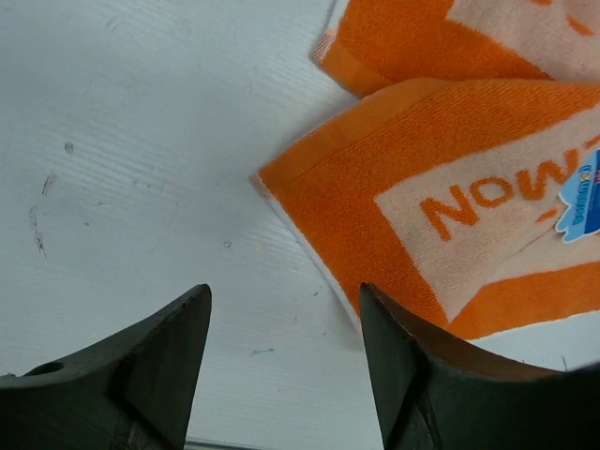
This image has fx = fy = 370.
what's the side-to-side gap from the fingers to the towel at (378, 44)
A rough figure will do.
0.05 m right
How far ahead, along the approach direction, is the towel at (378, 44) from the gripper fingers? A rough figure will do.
0.11 m
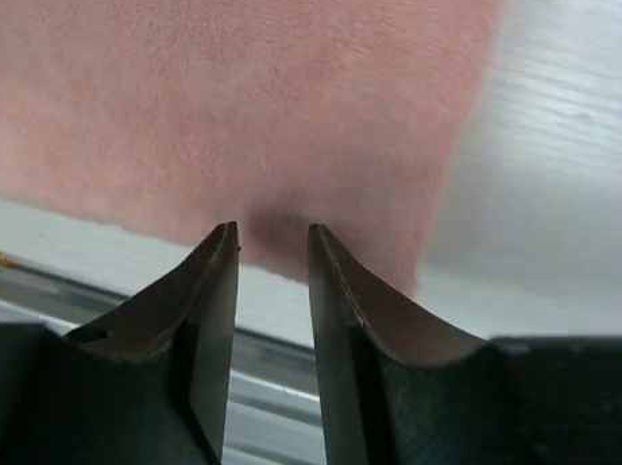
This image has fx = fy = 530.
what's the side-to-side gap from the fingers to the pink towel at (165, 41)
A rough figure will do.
0.03 m left
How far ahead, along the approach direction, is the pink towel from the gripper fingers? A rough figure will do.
0.04 m
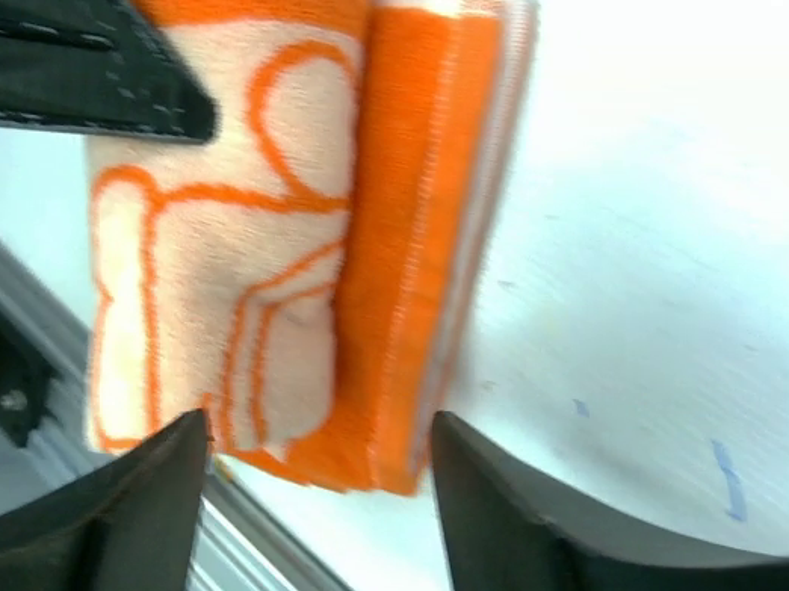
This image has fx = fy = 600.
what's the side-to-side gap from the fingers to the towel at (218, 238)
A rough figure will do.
0.03 m left
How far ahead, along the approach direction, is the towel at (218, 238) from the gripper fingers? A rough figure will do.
0.05 m
